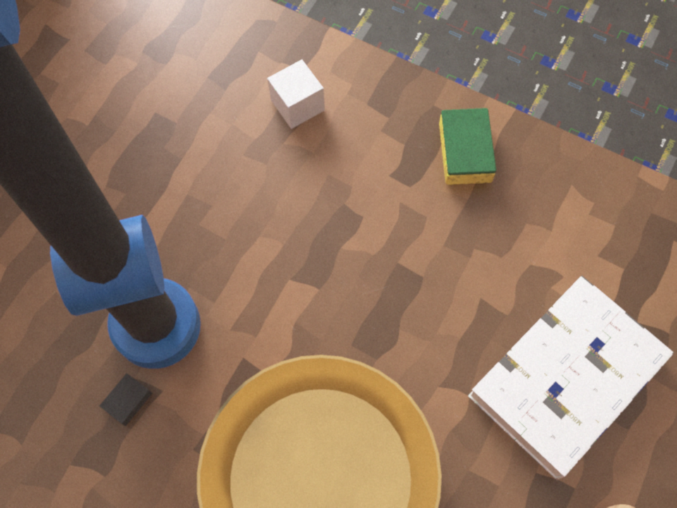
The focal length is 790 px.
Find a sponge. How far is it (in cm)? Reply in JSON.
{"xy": [467, 146], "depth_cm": 93.1}
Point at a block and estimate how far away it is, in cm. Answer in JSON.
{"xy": [125, 399], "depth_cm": 84.0}
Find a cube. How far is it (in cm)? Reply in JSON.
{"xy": [296, 94], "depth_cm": 94.0}
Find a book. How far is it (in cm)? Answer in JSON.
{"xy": [570, 377], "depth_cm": 82.5}
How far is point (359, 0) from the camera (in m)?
2.214
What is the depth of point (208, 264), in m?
0.913
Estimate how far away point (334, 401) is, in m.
0.847
